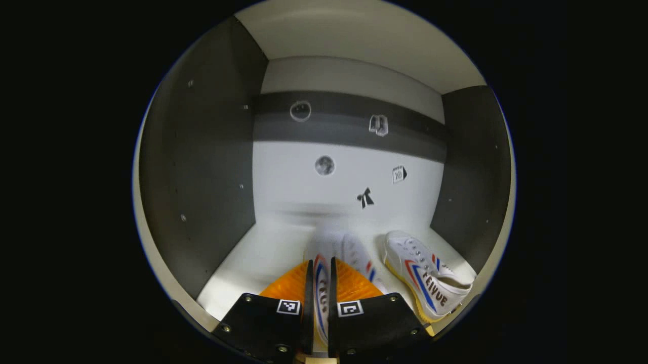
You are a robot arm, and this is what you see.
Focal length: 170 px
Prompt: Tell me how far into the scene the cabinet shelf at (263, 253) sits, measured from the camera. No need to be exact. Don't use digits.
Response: twenty-five centimetres

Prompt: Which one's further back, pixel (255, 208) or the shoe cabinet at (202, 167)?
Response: pixel (255, 208)

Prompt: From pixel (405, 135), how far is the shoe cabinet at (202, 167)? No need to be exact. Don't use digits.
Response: thirty-eight centimetres

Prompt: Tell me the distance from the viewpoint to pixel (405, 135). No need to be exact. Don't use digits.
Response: thirty-one centimetres

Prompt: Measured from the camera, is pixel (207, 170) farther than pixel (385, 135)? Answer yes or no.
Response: no

